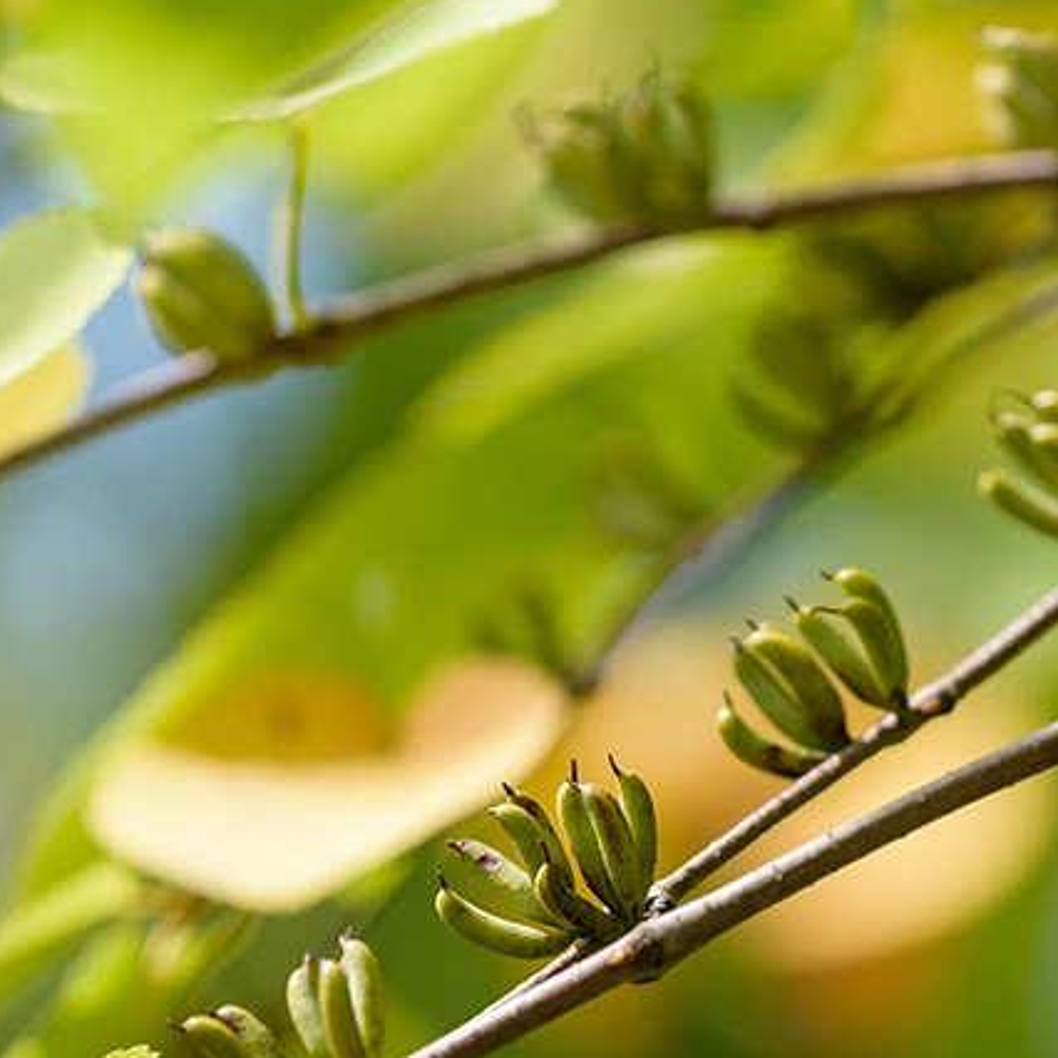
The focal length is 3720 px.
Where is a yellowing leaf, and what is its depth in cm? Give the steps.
Location: (319, 791)
Edge pixels: (98, 840), (567, 709)
Span in pixels = √((567 − 98)² + (840 − 709)²) = 487 px
True span ≈ 5.7 cm
Depth = focal length × true span ÷ span in pixels = 3720 × 5.7 ÷ 487 = 43.5 cm
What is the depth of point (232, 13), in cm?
33.0
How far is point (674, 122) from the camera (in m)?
0.463
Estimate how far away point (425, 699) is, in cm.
46.2
